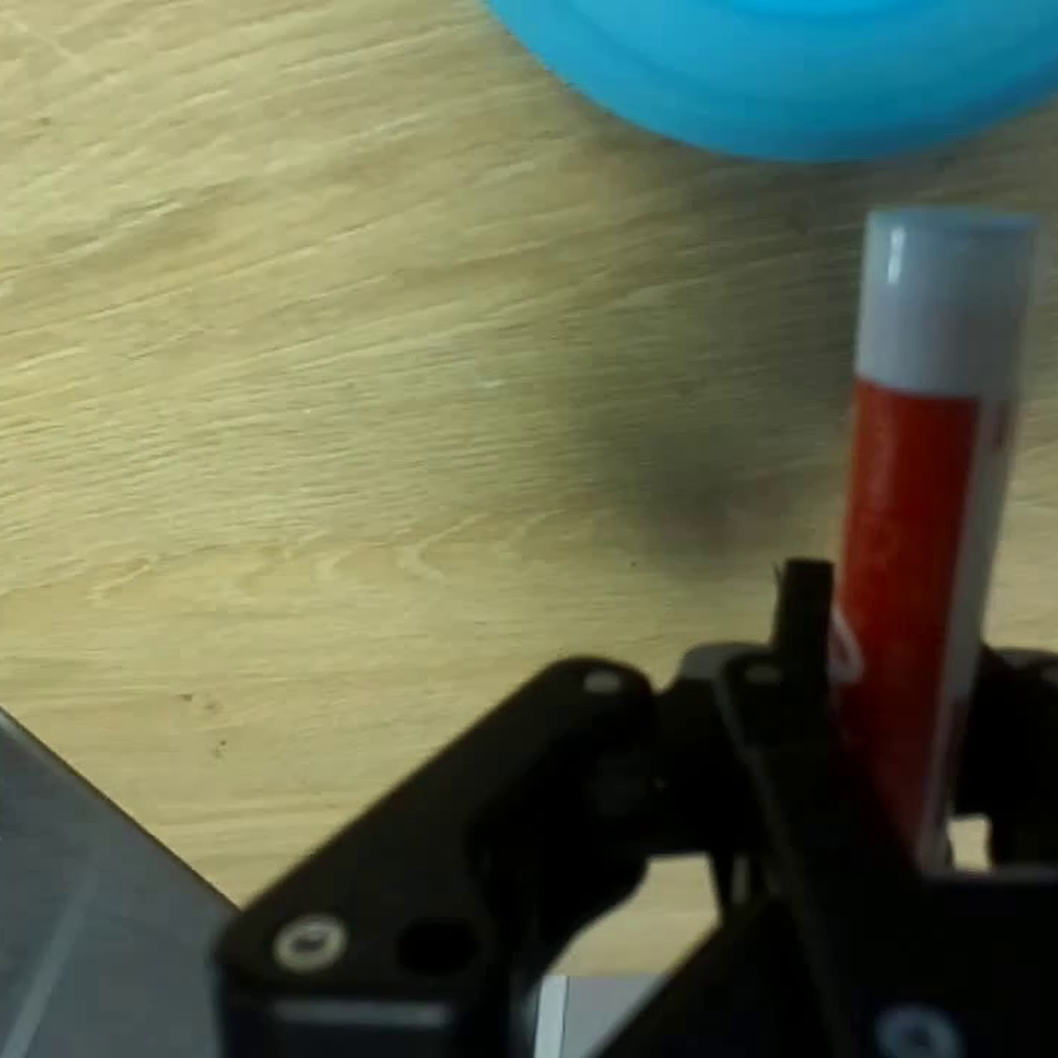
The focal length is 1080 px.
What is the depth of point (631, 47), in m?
0.131
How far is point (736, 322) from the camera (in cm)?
24.3
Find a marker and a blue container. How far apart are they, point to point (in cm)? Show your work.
Marker: at (919, 513), depth ≈ 12.0 cm
Blue container: at (836, 87), depth ≈ 13.0 cm
Offset across the image ≈ 5.2 cm
Depth offset = 13.0 - 12.0 = 1.0 cm
Total distance = √(offset across the image² + depth offset²) = √(5.2² + 1.0²) = 5.3 cm
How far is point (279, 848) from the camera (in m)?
0.442
